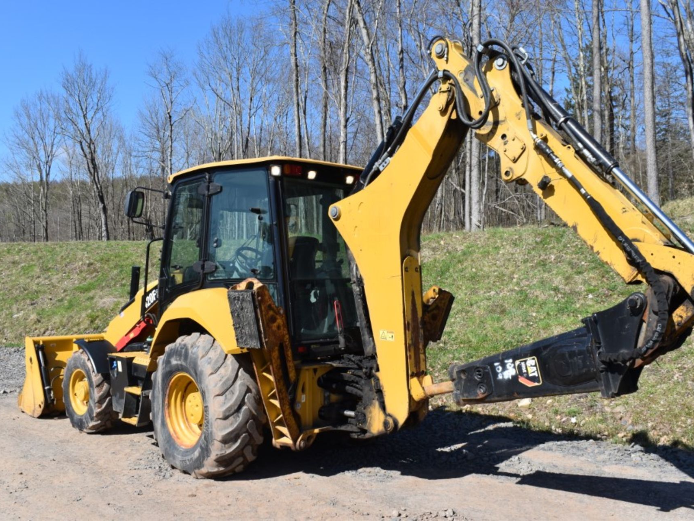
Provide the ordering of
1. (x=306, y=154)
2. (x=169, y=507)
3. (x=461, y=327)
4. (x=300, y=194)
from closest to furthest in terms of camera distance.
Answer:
(x=169, y=507), (x=300, y=194), (x=461, y=327), (x=306, y=154)

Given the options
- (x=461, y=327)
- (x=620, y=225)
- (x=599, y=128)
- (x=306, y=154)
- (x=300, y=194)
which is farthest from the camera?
(x=306, y=154)

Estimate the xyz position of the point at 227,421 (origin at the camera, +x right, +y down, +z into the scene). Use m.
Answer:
(-0.94, 1.28, 5.32)

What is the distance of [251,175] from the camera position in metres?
5.75

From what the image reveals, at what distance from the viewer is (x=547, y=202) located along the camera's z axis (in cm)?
426

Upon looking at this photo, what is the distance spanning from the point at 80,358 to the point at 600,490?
5652 mm

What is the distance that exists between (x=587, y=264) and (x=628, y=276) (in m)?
9.10

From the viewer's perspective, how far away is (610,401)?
7.68 m

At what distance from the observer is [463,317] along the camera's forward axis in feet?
38.0

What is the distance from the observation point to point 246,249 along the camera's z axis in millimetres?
5787

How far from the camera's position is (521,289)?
481 inches

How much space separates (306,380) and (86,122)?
3833 centimetres

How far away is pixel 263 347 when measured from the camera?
16.8ft

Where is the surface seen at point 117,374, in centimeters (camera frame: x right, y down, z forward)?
(-241, 120, 710)

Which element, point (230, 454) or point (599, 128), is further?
point (599, 128)

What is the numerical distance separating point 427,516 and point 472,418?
3446 mm

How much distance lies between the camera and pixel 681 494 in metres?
4.87

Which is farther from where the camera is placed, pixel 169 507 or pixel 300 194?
pixel 300 194

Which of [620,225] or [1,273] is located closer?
[620,225]

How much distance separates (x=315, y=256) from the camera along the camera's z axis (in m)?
5.80

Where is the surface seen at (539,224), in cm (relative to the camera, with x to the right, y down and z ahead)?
(578, -108, 1992)

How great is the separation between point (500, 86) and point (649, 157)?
14271 millimetres

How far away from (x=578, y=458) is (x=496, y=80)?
351 cm
